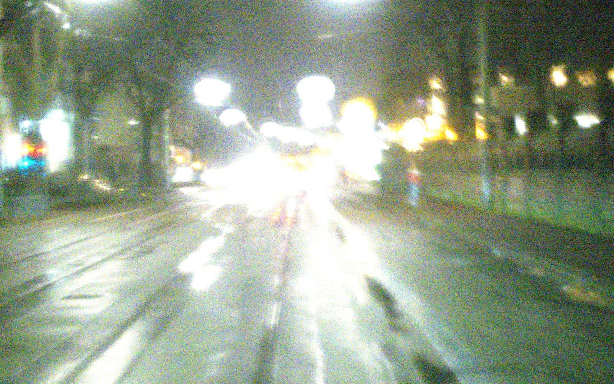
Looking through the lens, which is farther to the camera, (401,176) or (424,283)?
(401,176)

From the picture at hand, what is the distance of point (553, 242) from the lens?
20.8 meters

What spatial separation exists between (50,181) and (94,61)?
995cm

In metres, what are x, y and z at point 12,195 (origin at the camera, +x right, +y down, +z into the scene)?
(-9.84, 0.25, 36.85)

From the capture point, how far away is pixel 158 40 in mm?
47004

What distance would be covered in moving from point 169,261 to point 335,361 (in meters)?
9.29

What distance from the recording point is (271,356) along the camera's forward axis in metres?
8.91

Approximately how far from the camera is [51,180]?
39.9 m

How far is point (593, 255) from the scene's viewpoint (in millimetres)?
17217

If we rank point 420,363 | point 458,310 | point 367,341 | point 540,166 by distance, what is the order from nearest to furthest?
point 420,363 < point 367,341 < point 458,310 < point 540,166

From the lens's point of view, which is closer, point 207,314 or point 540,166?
point 207,314

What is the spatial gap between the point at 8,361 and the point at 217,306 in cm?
332

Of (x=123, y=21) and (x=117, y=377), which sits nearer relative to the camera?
(x=117, y=377)

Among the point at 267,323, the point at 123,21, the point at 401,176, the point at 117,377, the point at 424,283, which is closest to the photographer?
the point at 117,377

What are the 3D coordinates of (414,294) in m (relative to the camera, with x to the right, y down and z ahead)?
(1.32, 1.27, 13.21)

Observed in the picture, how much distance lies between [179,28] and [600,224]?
97.6ft

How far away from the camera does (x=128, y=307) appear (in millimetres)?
11875

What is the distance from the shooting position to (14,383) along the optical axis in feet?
25.3

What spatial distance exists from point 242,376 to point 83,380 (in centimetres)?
115

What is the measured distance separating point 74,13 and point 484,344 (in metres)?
33.8

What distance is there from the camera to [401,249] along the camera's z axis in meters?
19.9

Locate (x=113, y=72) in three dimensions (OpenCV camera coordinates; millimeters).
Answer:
(-8545, -5108, 48940)

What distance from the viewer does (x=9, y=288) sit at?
45.0 feet
